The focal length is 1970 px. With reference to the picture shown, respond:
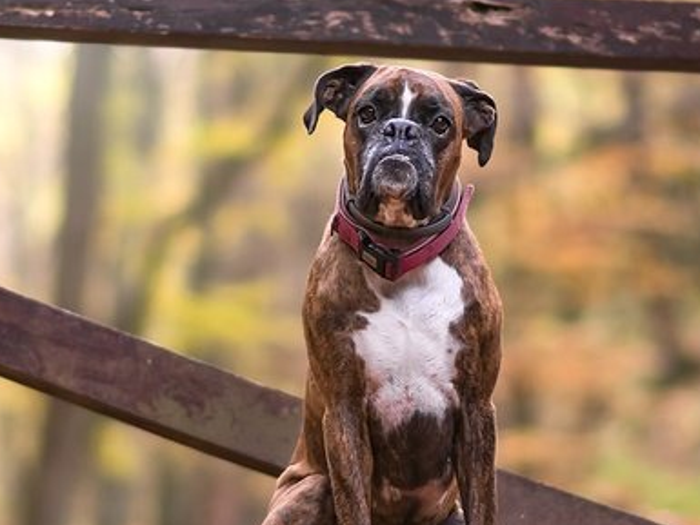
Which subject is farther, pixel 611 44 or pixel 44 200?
pixel 44 200

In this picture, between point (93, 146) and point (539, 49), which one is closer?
point (539, 49)

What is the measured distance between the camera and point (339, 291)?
205 inches

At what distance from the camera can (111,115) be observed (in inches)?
876

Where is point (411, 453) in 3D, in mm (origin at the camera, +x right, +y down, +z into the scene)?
(165, 508, 5232)

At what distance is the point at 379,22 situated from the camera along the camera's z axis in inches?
239

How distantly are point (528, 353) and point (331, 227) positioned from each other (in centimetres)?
1396

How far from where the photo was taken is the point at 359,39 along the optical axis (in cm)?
608

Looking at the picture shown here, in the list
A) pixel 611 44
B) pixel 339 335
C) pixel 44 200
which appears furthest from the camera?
pixel 44 200

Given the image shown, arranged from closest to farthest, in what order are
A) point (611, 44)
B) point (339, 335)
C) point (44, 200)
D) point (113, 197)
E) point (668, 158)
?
point (339, 335) < point (611, 44) < point (668, 158) < point (113, 197) < point (44, 200)

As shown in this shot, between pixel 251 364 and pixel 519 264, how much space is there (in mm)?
6174

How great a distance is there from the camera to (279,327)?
819 inches

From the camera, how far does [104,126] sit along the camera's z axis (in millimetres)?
19377

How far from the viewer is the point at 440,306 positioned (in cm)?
517

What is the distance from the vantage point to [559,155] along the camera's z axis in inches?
769

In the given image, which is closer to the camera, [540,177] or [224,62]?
[540,177]

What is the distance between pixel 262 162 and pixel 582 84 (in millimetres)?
5813

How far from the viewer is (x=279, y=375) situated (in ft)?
79.4

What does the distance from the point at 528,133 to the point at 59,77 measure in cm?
1506

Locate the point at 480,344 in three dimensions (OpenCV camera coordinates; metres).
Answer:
(0.35, 0.22, 5.22)

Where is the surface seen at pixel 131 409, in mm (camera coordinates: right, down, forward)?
(-670, 452, 6011)

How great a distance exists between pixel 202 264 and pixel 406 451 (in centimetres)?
1867

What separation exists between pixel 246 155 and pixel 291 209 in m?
6.48
